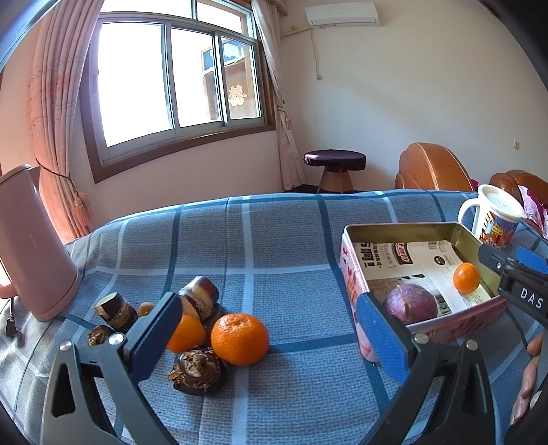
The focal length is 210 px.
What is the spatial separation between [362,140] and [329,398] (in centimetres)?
244.1

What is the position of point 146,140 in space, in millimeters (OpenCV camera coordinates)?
(-752, -501, 1013)

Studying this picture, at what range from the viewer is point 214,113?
4.986 feet

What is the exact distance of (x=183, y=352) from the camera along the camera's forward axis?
13.1 cm

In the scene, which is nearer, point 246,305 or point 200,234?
point 246,305

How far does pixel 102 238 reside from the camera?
276mm

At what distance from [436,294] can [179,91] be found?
1652mm

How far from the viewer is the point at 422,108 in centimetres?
159.0

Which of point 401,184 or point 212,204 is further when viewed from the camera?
point 401,184

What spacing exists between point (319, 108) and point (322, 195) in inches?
89.20

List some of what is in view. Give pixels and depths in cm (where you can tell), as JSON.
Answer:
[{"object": "curtained window", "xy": [170, 81]}, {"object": "pink kettle", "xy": [30, 247]}, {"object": "blue checked cloth", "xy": [274, 239], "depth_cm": 27.2}, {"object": "round stool", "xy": [334, 168], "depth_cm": 187.5}, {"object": "big orange", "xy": [239, 338], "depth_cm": 13.5}]

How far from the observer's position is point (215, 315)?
194mm

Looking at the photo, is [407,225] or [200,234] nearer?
[407,225]

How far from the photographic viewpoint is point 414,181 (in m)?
1.26

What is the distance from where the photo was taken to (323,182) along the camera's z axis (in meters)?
2.01

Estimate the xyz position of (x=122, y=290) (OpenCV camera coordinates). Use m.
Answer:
(-0.211, 0.091, 0.226)

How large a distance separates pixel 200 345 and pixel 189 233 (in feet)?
0.54

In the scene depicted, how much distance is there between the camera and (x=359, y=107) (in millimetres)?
1930
